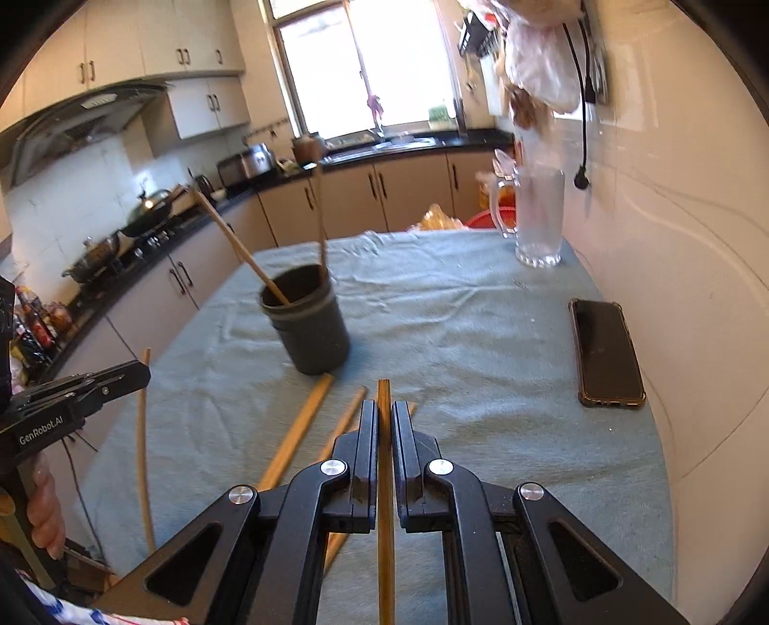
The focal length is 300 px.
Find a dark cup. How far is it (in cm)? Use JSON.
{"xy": [311, 328], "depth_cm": 28.8}
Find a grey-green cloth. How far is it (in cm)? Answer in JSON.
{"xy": [468, 331], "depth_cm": 33.7}
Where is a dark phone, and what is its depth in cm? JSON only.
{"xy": [607, 365], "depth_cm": 24.0}
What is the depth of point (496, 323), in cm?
33.7
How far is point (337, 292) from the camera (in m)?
0.455
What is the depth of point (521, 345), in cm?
30.3
